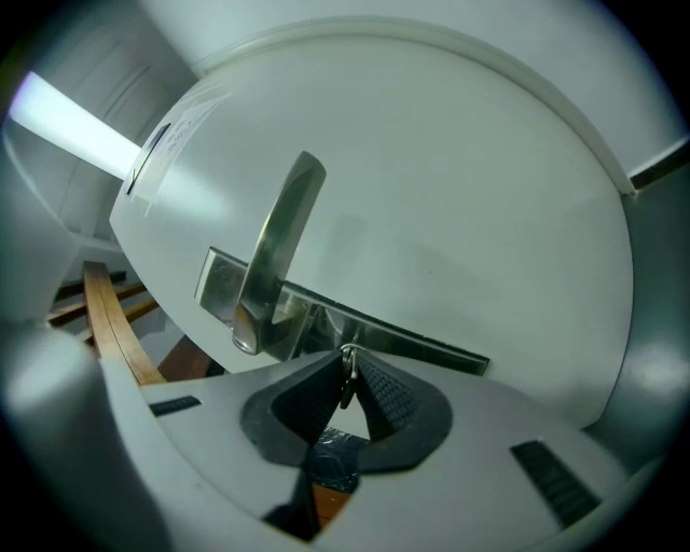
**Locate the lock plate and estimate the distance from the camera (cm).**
(x=373, y=333), 13.0 cm

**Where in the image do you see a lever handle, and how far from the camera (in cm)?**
(x=279, y=246), 8.8 cm

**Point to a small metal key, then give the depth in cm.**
(x=350, y=378), 9.5 cm

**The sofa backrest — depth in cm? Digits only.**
Not in frame.

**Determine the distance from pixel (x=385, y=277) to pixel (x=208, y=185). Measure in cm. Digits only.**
26.3

